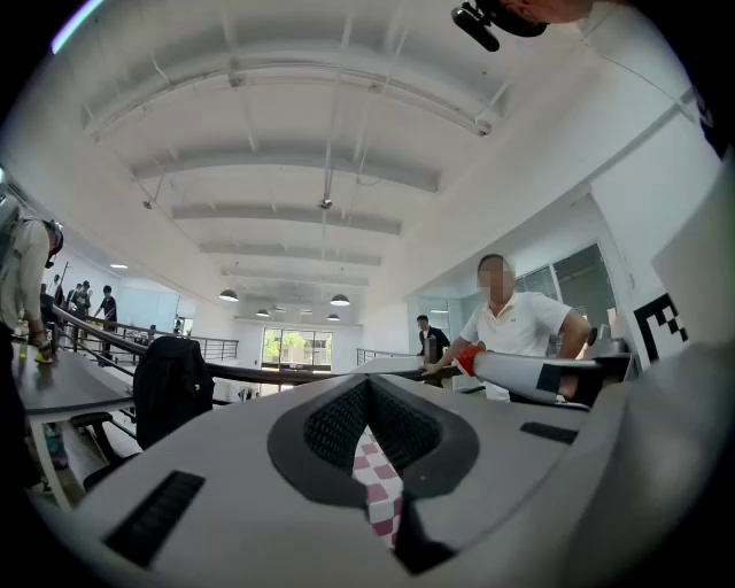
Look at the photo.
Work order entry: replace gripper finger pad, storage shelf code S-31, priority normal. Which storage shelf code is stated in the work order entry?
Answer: S-31
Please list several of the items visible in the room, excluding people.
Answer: Pendant lamps, a black chair, tables, railings, windows
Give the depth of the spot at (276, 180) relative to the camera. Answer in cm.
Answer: ~247 cm
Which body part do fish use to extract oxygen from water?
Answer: Fish use their gills to extract oxygen from water.
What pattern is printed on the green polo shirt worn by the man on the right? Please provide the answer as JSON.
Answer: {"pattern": null, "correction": "The polo shirt worn by the man on the right is white rather than green, and it appears plain."}
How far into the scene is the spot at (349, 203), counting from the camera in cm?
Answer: ~308 cm
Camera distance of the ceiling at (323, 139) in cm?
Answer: ~183 cm
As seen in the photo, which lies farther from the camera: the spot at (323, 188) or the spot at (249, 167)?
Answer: the spot at (323, 188)
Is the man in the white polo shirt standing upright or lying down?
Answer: Standing upright
